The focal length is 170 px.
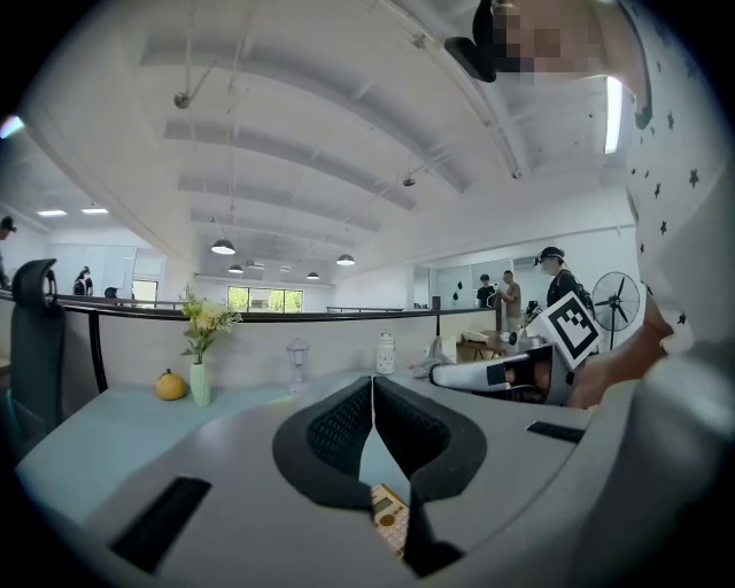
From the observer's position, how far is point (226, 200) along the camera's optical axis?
2.970m

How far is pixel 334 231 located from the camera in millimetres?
5169

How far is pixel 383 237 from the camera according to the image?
5152 mm

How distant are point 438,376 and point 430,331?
1.072m

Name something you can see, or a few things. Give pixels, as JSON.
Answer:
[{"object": "calculator", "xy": [391, 520]}]

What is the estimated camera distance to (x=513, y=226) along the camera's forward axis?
99.23 inches

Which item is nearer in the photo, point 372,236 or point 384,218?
point 384,218

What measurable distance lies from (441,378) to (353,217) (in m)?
4.958

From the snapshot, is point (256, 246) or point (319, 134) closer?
point (319, 134)

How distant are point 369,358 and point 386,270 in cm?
444.7

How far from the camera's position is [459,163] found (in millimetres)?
2549

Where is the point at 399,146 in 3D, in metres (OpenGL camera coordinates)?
(0.468, 2.244, -2.200)

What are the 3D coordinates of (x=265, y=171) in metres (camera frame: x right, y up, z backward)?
(-2.017, 2.347, -2.701)

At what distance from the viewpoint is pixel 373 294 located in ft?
17.818

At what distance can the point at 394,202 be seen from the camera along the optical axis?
383.1 cm

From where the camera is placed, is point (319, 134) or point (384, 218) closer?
point (319, 134)

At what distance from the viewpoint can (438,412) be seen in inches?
2.42

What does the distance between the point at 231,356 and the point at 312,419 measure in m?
0.645
